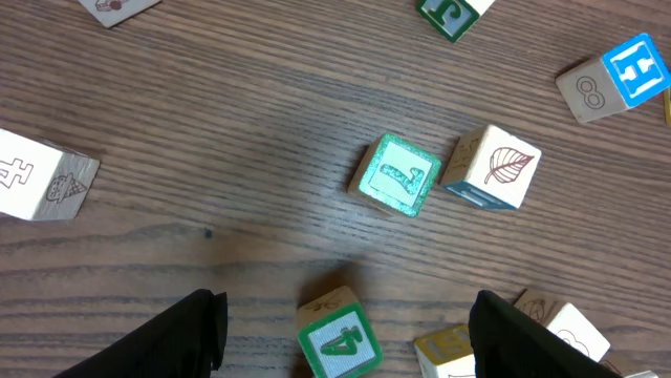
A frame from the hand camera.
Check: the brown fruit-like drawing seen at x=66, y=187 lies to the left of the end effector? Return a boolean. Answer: true
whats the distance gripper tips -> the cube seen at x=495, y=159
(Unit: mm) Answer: 108 mm
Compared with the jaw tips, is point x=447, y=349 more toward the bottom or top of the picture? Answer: bottom
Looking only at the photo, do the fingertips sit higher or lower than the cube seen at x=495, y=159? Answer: lower
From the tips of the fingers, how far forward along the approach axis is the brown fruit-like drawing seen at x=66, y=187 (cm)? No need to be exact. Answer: 6 cm
